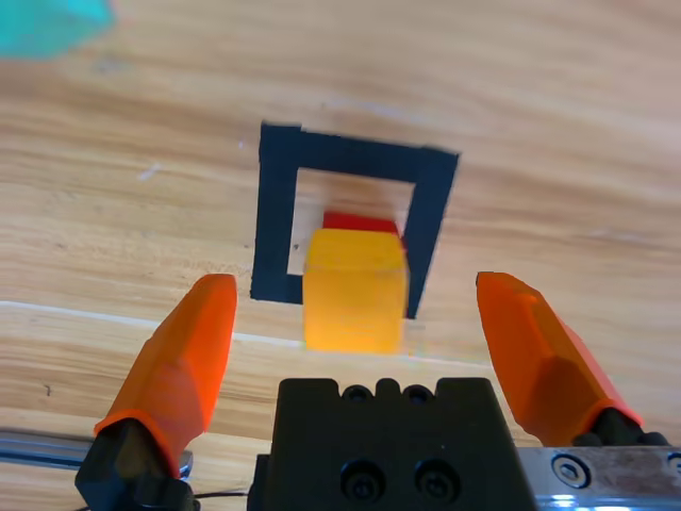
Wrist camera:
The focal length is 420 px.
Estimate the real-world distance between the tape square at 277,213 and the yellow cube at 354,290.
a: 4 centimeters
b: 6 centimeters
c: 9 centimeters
c
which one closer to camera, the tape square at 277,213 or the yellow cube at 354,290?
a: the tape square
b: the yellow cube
b
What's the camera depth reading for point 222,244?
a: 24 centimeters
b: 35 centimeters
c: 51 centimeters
a
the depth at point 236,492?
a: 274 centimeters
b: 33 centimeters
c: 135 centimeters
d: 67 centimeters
b
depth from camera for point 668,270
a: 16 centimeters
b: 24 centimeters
b
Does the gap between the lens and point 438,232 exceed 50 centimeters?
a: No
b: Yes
a
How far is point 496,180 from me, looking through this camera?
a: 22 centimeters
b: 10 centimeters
a
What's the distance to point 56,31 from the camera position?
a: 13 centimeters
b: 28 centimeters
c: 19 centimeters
c
